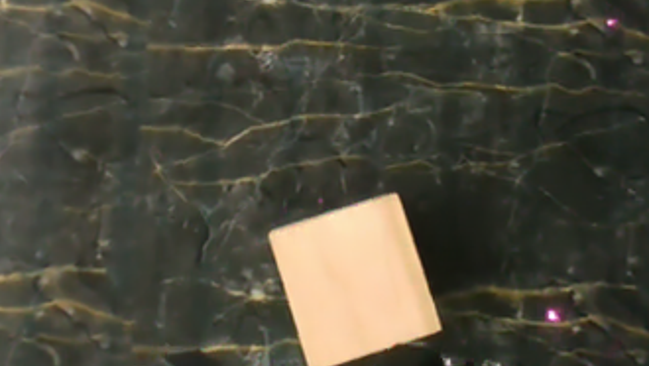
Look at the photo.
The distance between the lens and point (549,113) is 18in.
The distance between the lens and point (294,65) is 18in.
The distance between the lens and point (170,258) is 17in.
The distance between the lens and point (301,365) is 17in.
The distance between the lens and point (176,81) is 17in.
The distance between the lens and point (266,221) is 17in.
